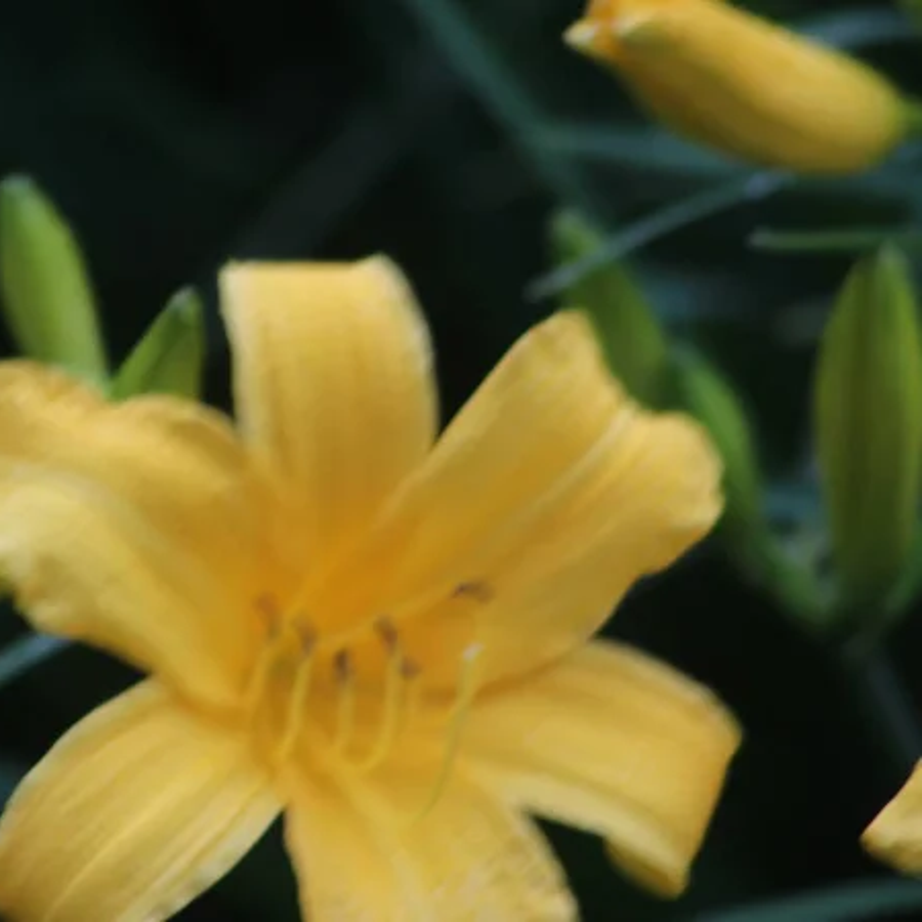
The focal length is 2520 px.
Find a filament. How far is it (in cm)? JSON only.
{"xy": [455, 722], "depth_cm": 22.7}
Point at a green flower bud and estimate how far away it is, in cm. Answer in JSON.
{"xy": [746, 492], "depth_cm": 26.4}
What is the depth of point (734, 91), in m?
0.245
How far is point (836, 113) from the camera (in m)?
0.254
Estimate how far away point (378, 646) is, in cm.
25.0
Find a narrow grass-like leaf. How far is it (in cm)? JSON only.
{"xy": [660, 228], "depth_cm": 26.8}
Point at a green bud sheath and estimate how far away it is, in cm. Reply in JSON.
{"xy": [46, 283], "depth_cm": 25.8}
